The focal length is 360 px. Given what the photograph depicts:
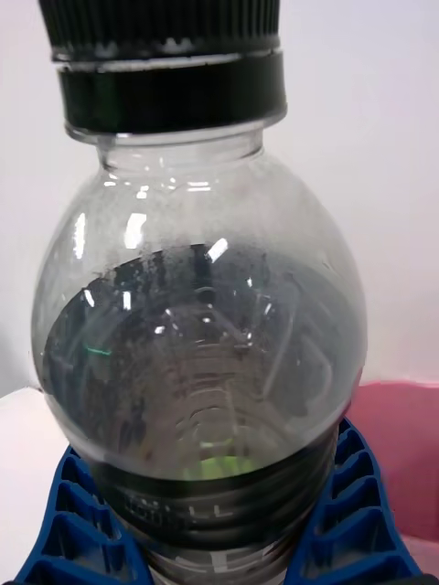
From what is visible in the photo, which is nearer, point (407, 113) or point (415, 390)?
point (407, 113)

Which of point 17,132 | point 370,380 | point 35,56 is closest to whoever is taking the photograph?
point 370,380

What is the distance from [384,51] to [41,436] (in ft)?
2.72

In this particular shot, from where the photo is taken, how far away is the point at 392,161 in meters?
0.28

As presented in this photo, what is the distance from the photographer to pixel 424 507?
1.112 feet

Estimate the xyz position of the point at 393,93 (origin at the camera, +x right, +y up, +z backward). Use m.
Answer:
(0.134, 0.152, -0.267)

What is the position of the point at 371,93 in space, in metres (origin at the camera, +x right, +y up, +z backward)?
(0.121, 0.156, -0.276)

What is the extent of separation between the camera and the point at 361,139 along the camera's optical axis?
290 millimetres

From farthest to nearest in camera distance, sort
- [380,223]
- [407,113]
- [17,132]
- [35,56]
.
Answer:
[17,132]
[35,56]
[380,223]
[407,113]

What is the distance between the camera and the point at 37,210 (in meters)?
0.62

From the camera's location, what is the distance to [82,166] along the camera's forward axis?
0.51 metres

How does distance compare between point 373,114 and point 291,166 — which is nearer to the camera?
point 373,114

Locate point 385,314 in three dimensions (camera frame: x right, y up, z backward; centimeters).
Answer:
(15.3, -1.8, -32.4)

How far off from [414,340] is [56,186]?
0.54m

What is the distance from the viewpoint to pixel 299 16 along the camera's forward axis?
288mm

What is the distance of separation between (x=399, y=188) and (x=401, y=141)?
3.5 cm

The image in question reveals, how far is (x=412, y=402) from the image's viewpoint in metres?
0.32

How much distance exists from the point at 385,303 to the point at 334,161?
0.13 metres

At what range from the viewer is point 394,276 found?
308 mm

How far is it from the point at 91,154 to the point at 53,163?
9.6 cm

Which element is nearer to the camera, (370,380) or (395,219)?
(395,219)

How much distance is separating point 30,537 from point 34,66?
661 millimetres

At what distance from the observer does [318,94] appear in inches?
11.74
